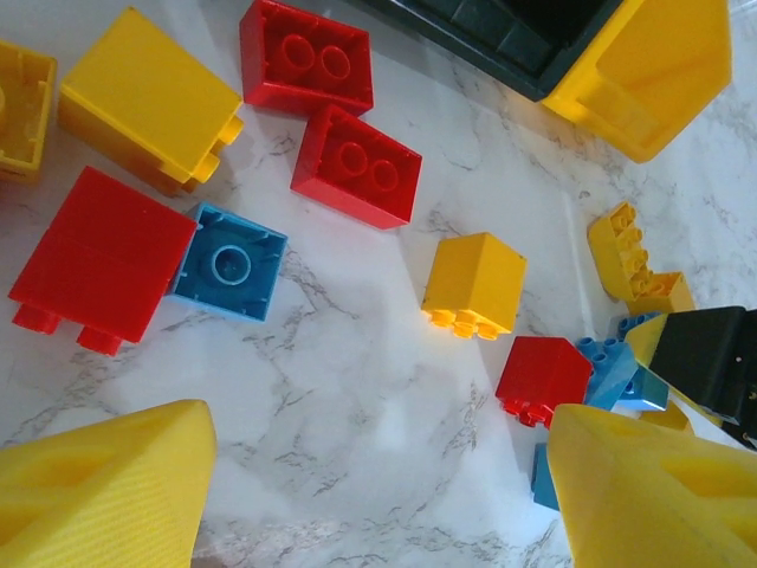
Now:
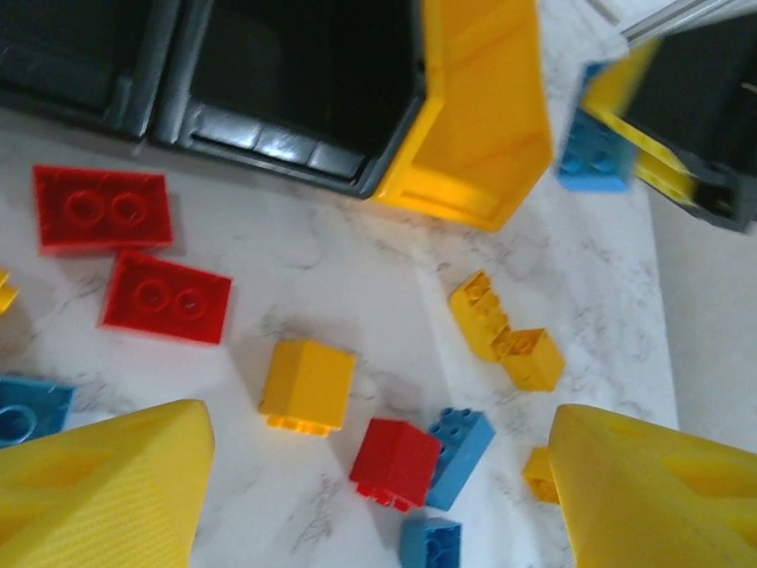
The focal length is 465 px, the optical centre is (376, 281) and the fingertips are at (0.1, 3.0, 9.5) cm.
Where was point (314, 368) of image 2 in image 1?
[492, 264]
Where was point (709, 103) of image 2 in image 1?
out of view
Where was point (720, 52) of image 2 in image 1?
out of view
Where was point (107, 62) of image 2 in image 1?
out of view
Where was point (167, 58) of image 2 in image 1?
out of view
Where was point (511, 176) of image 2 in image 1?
[676, 100]
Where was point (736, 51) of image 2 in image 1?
out of view
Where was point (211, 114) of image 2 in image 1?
out of view
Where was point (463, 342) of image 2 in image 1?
[596, 276]
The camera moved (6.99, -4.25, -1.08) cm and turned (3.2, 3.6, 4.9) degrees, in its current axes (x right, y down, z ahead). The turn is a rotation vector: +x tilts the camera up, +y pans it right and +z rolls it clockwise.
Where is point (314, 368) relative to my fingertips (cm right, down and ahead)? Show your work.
Same point in image 1: (492, 264)
Lens distortion: small
With the camera's turn undone = (492, 264) rotated by (-3.2, -3.6, -4.9) degrees = (461, 282)
Disparity in x = 461 − 314 = 147 px
Pixels from centre = 461 − 376 = 85 px
Depth = (focal length × move right − pixels from centre × move ahead) ÷ disparity = (465 × 6.99 − 85 × (-1.08)) ÷ 147 = (3250.35 − (-91.8)) ÷ 147 = 3342.15 ÷ 147 = 22.7 cm
Right of the camera = (x − centre x) × depth ÷ focal length = (314 − 376) × 22.7 ÷ 465 = -3.0 cm
Down from the camera = (y − centre y) × depth ÷ focal length = (368 − 281) × 22.7 ÷ 465 = 4.2 cm
From the fingertips = (right, down, depth) − fingertips = (-3.0, 4.2, 22.7) − (0.1, 3.0, 9.5) = (-3.1, 1.2, 13.2) cm
Would the fingertips close on that exact spot? no
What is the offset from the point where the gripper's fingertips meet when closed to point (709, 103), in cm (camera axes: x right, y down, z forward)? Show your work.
Same point in image 1: out of view, so can't triangulate
Estimated depth ≈ 17.2 cm
Right of the camera ≈ 12.5 cm
Down from the camera ≈ -6.7 cm
From the fingertips = (right, down, depth) − fingertips = (12.5, -6.7, 17.2) − (0.1, 3.0, 9.5) = (12.4, -9.7, 7.7) cm
Would the fingertips close on that exact spot? no
